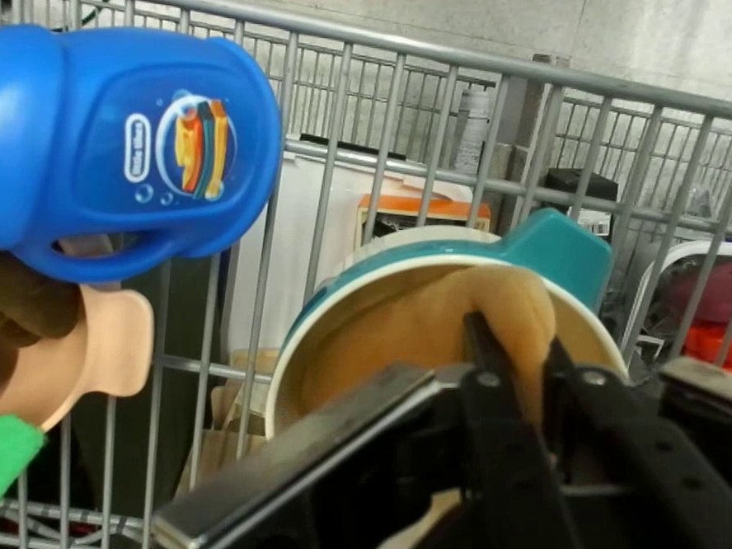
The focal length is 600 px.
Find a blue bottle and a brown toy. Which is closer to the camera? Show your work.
Blue bottle: pixel (96, 130), depth ~ 15.3 cm
Brown toy: pixel (23, 303), depth ~ 19.1 cm
Depths: 15.3 < 19.1
Answer: blue bottle
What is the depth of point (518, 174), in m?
0.792
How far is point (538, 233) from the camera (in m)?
0.195
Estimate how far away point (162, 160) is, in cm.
17.1
